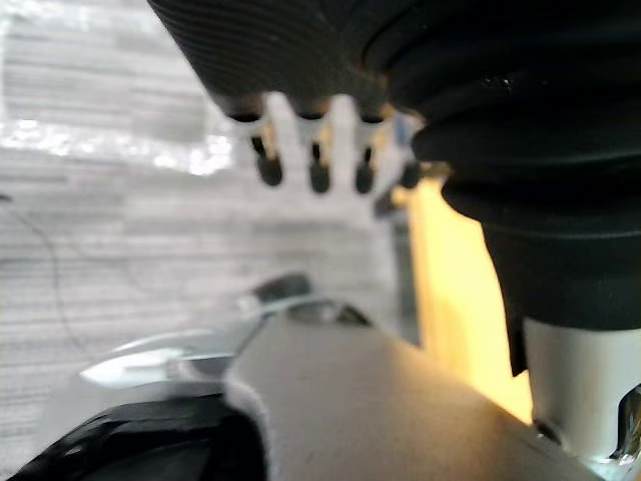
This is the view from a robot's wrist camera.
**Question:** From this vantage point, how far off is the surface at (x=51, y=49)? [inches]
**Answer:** It's 20.4 in away.

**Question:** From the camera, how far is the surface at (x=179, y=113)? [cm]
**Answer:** The surface at (x=179, y=113) sits about 56.0 cm away.

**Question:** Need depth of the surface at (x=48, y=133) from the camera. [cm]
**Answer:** Looks like 49.3 cm.

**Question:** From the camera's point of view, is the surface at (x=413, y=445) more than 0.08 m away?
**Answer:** No

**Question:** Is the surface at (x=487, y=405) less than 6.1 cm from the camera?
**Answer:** No

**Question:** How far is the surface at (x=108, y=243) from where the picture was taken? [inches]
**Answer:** That's 19.3 in.

